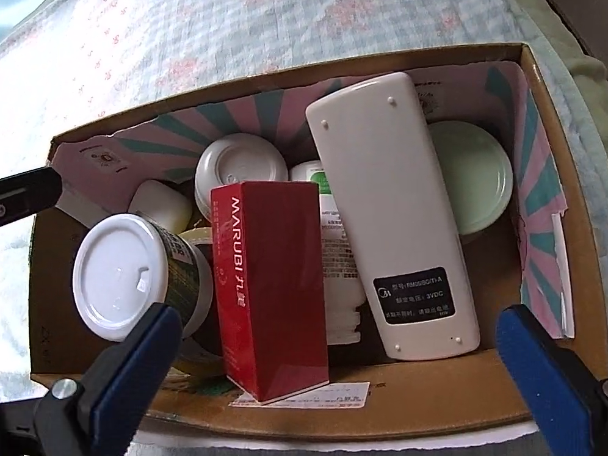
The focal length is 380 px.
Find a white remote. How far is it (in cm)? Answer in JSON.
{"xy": [377, 155], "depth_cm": 17.9}
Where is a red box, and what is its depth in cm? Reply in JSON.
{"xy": [265, 223], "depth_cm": 16.5}
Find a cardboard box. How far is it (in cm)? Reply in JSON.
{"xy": [469, 392], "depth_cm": 14.3}
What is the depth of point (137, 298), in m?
0.17
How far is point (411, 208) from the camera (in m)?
0.18
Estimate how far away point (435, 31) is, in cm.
29.0
